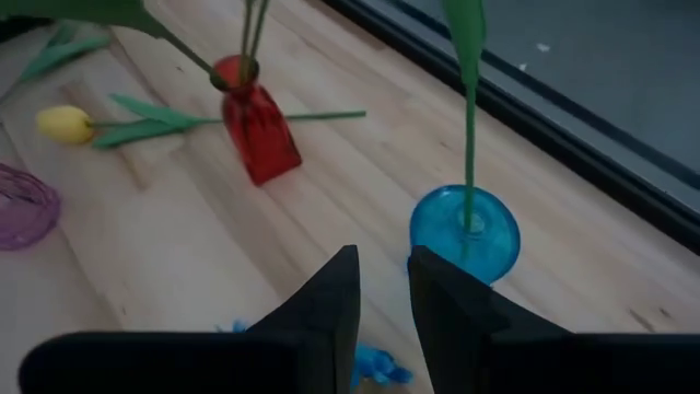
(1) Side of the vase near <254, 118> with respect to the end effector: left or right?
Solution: left
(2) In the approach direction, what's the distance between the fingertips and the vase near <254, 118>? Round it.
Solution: 20 cm
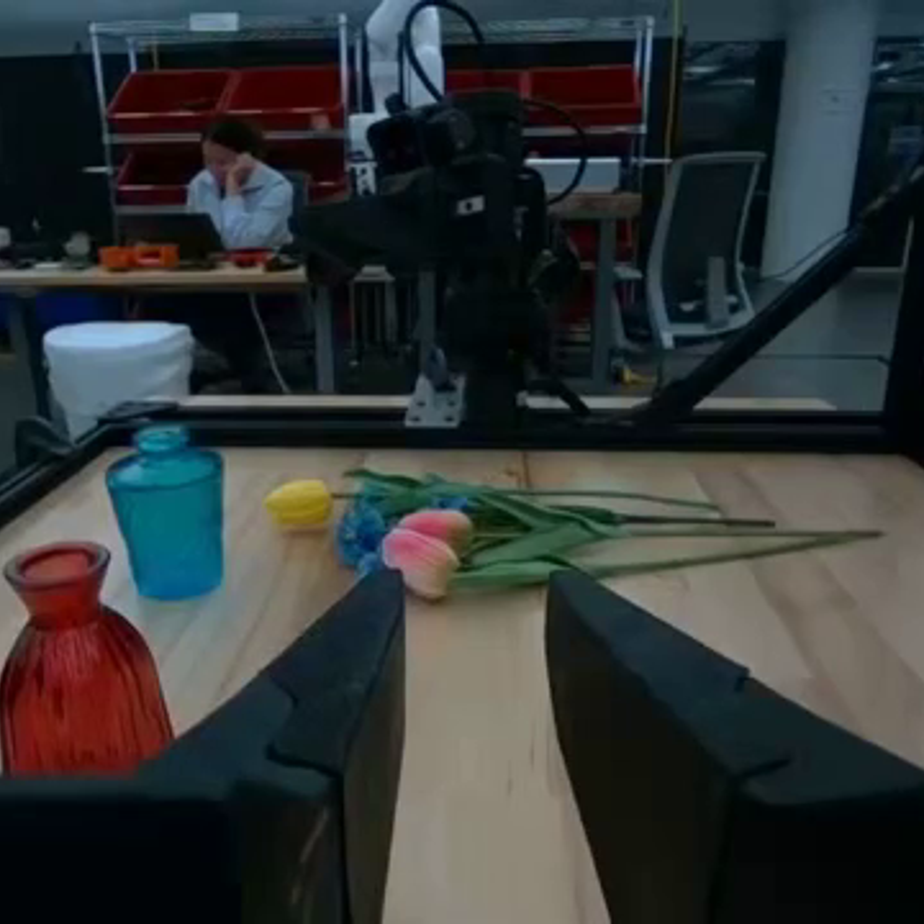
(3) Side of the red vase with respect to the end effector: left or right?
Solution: left
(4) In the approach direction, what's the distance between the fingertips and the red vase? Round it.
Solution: 16 cm
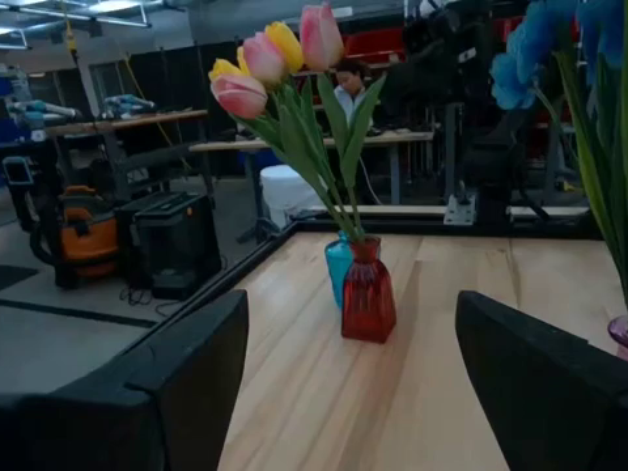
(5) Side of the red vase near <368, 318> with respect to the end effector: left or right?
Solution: right
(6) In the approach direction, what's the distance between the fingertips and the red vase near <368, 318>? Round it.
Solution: 31 cm
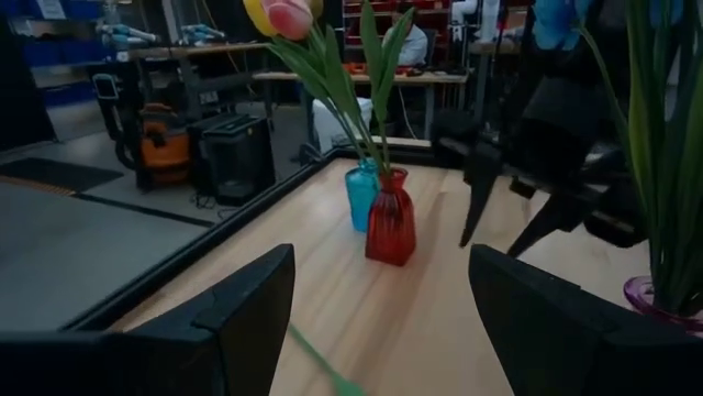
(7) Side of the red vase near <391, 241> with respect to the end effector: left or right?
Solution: right
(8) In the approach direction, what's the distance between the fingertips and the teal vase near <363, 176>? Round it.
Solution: 37 cm
